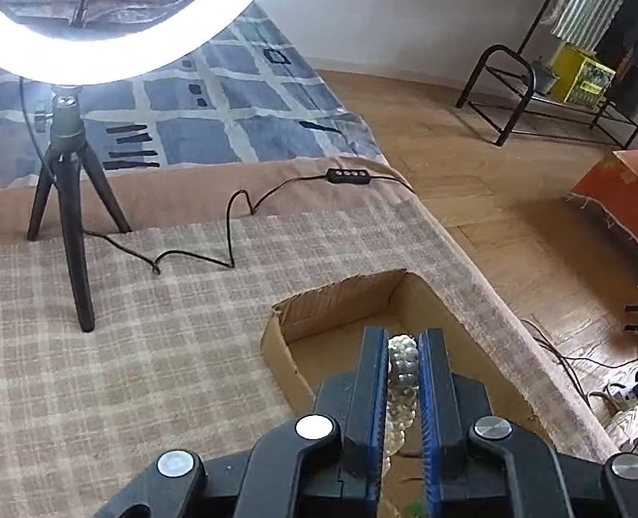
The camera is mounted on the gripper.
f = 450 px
Operator: How far back from point (255, 431) is point (600, 364) along the optical axis?
Robot: around 0.641 meters
Operator: Which is closer to where the photo was taken from, point (526, 227) or point (636, 134)?
Robot: point (526, 227)
Operator: Find the distance between point (165, 156) and the camera.
Robot: around 0.596 meters
